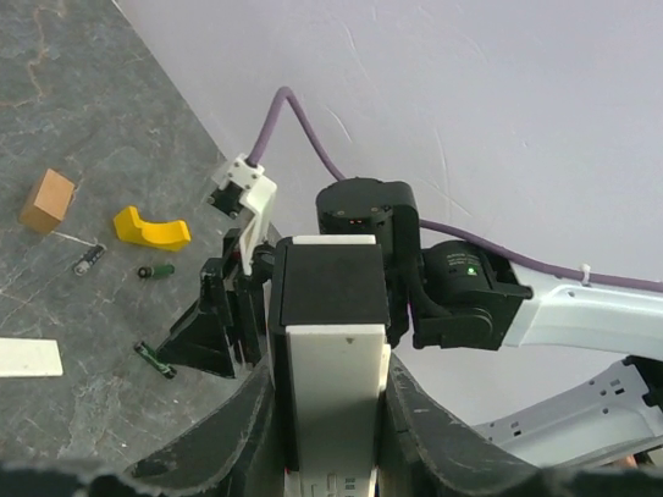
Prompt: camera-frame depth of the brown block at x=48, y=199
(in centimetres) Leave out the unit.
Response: 42.7

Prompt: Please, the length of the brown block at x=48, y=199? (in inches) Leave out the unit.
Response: 2.1

